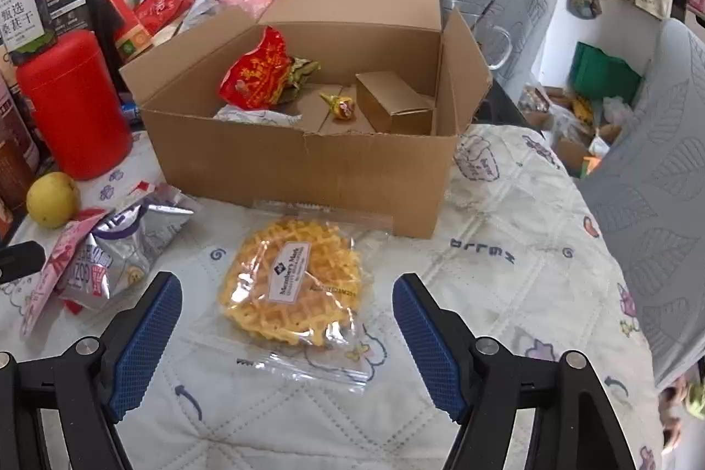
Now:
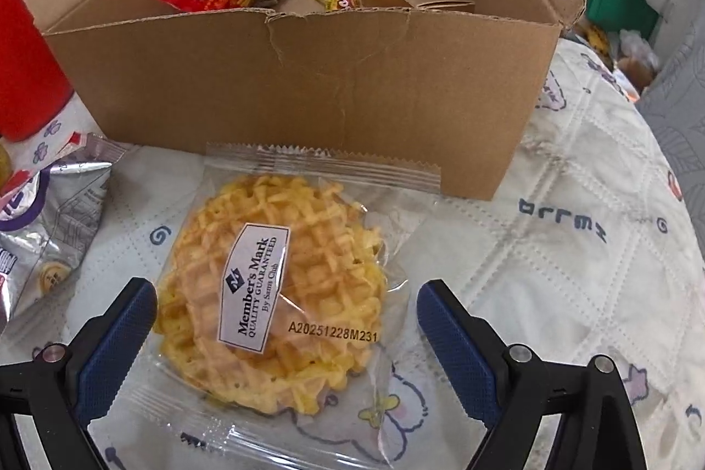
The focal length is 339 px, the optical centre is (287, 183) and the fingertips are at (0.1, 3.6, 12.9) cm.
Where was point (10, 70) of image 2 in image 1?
[86, 123]
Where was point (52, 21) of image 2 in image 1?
[143, 100]
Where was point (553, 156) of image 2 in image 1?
[479, 211]
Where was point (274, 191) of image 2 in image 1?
[300, 226]
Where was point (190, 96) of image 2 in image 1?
[250, 168]
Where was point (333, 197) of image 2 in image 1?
[333, 232]
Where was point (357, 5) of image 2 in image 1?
[353, 107]
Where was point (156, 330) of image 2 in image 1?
[223, 302]
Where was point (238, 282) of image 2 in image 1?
[282, 269]
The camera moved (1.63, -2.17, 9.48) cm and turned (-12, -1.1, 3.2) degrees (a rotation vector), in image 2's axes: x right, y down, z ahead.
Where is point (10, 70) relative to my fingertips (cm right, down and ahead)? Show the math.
Same point in image 1: (86, 123)
Lens distortion: too large to triangulate
Depth by eye ≈ 19.1 cm
Right of the camera ≈ -22.1 cm
Down from the camera ≈ -9.1 cm
Offset = (right, down, depth) - fingertips = (-22.1, -9.1, 19.1) - (0.1, 3.6, 12.9) = (-22.2, -12.7, 6.2) cm
If I closed now, would that point be between the fingertips? no
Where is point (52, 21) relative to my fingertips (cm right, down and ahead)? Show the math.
Same point in image 1: (143, 100)
Lens distortion: too large to triangulate
Depth by eye ≈ 14.0 cm
Right of the camera ≈ -13.2 cm
Down from the camera ≈ -9.1 cm
Offset = (right, down, depth) - fingertips = (-13.2, -9.1, 14.0) - (0.1, 3.6, 12.9) = (-13.3, -12.7, 1.1) cm
If I closed now, would that point be between the fingertips? no
